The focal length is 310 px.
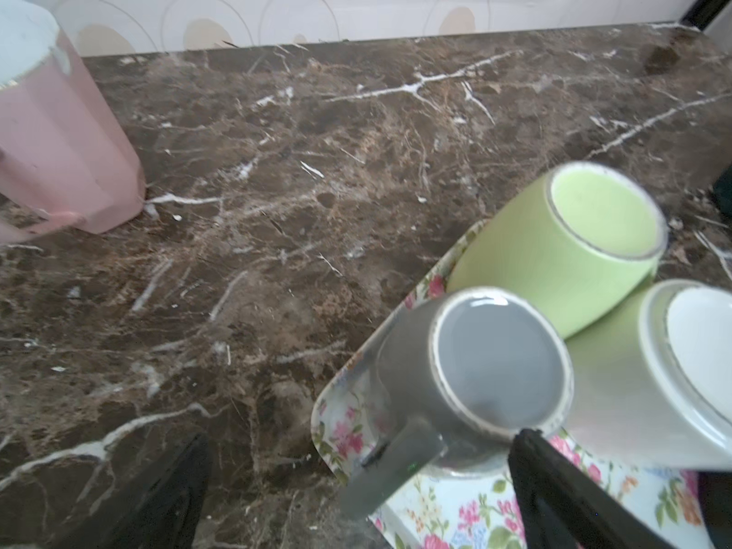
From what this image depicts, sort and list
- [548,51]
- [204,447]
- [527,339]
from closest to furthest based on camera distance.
[204,447] < [527,339] < [548,51]

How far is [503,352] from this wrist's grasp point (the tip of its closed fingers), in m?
0.062

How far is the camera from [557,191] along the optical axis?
0.150 metres

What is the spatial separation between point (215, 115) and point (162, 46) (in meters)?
0.156

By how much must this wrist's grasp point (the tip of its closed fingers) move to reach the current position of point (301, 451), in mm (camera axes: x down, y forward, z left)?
(49, 90, 36)

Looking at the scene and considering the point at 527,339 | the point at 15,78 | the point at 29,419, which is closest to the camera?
the point at 527,339

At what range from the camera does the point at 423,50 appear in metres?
0.386

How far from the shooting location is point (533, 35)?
1.406 ft

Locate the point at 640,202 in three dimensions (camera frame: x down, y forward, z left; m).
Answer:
(-0.032, 0.152, -0.132)

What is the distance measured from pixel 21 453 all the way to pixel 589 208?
1.067 ft

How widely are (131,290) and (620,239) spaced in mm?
293

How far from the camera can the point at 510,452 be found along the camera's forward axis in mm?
96

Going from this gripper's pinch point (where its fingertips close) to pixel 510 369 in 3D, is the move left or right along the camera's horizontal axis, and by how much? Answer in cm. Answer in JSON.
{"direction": "right", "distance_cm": 5.4}

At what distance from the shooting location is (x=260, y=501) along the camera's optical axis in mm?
171

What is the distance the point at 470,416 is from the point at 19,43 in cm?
26.7

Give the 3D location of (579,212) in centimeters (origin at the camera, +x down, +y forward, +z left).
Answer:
(-2.7, 14.5, -9.9)

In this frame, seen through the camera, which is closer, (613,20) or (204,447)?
(204,447)

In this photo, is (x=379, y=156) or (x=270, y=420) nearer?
(x=270, y=420)

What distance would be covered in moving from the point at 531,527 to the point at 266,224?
23.3cm

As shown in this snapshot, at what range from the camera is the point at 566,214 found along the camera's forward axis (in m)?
0.144

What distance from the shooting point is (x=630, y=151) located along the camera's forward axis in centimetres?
33.9

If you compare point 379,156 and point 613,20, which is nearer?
point 379,156

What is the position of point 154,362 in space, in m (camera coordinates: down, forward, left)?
(0.054, 0.196, 0.138)

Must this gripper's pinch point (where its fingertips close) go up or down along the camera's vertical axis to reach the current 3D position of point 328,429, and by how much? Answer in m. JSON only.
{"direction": "down", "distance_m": 0.037}

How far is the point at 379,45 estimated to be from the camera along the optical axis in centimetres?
38.0

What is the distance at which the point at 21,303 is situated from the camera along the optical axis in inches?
8.02

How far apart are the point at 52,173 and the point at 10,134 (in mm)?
26
